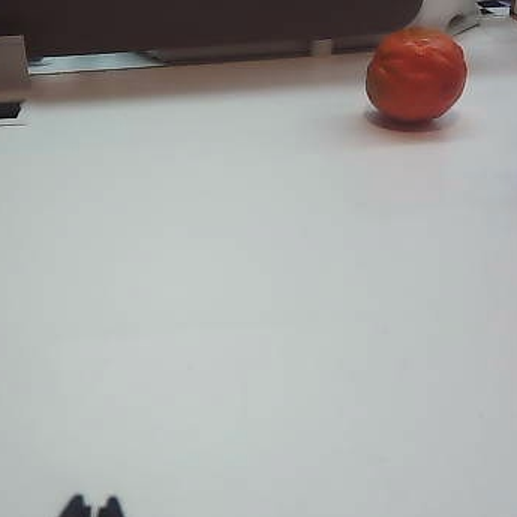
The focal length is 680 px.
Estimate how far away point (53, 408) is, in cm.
32.0
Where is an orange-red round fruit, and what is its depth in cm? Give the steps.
Position in the image: (415, 71)
Edge pixels: (367, 70), (465, 80)
Size in the image = √((465 − 367)² + (80 − 70)²) = 99 px
True size ≈ 7.7 cm
Depth = focal length × true size ÷ size in the image = 680 × 7.7 ÷ 99 = 52.9 cm
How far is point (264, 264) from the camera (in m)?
0.414
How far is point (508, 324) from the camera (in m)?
0.353
